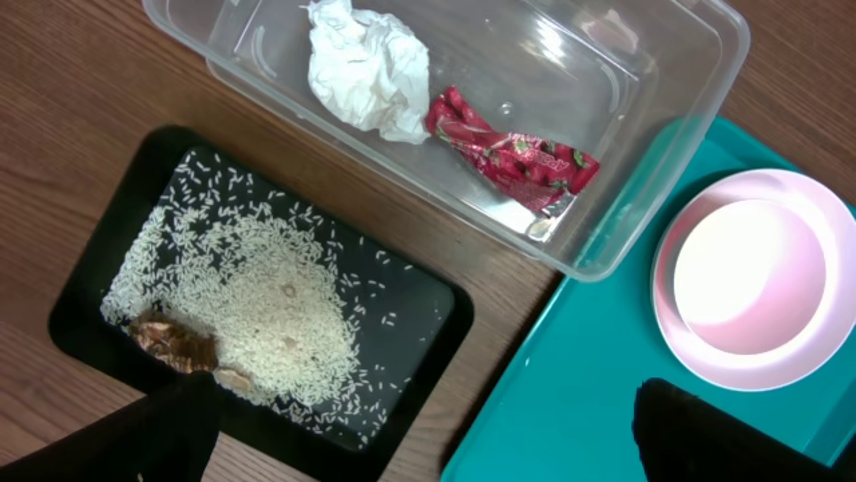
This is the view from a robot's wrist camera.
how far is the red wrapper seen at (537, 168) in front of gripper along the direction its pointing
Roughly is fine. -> ~23 cm
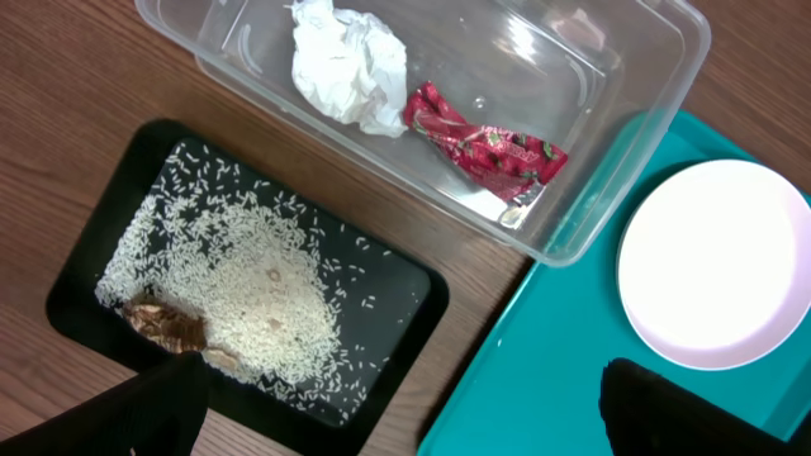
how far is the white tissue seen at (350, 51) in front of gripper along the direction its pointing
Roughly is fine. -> ~26 cm
